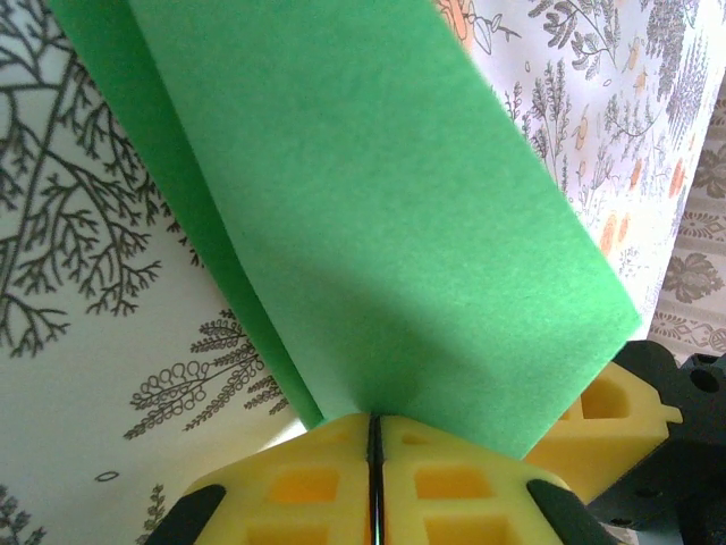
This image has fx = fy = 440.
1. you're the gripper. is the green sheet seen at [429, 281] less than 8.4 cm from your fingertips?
Yes.
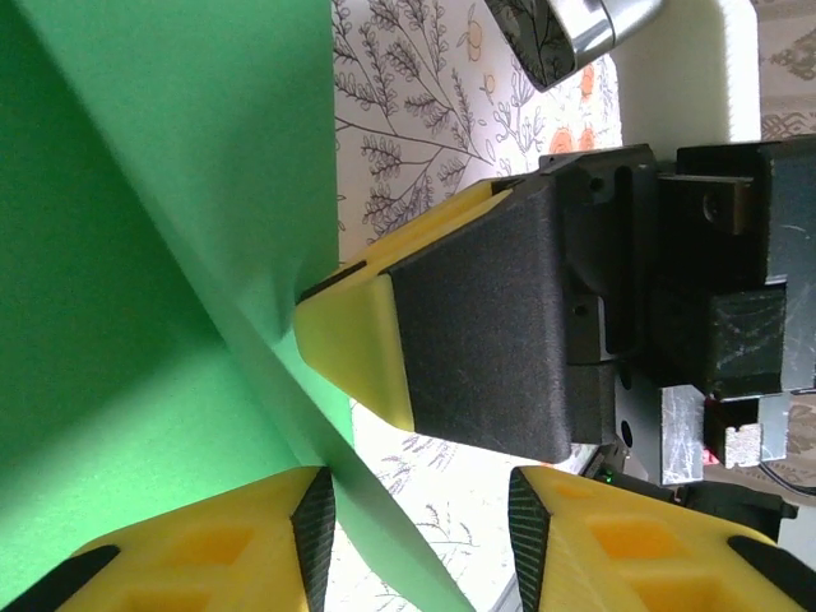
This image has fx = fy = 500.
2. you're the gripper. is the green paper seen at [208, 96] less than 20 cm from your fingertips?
Yes.
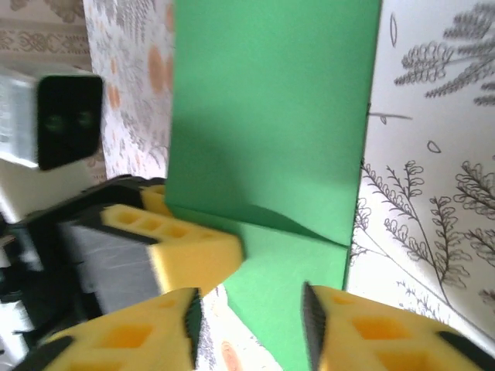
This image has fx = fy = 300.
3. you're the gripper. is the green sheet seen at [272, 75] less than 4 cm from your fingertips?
No.
